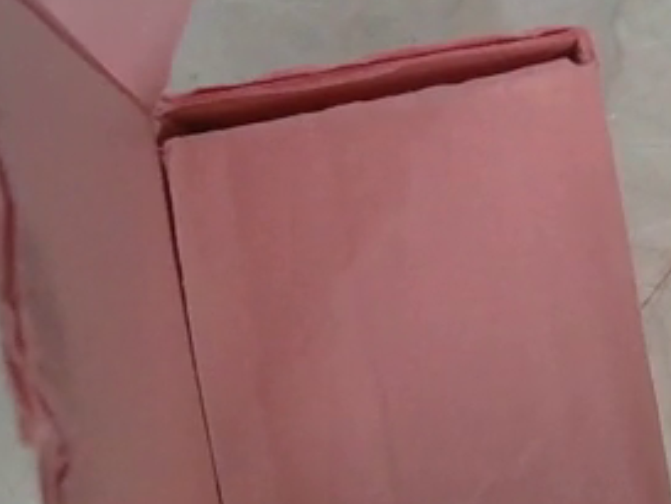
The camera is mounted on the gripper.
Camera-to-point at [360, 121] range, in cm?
The point at [360, 121] sits about 7.4 cm away.
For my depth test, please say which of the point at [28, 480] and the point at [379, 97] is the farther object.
The farther one is the point at [28, 480].
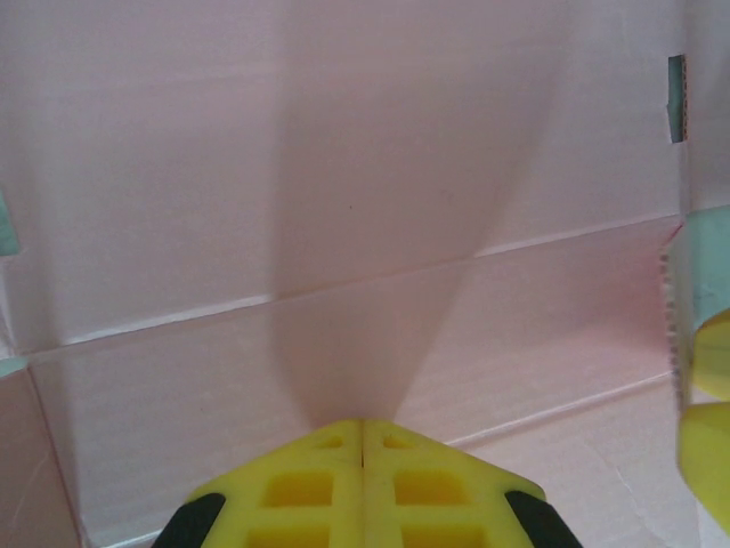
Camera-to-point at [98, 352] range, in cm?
The point at [98, 352] sits about 8.2 cm away.
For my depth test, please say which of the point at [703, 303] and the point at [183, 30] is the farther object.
The farther one is the point at [703, 303].
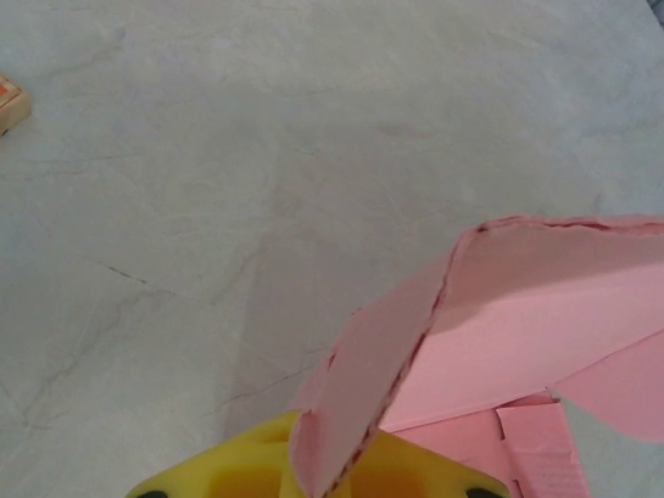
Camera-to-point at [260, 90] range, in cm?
The point at [260, 90] sits about 27.7 cm away.
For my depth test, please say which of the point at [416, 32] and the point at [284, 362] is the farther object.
The farther one is the point at [416, 32].
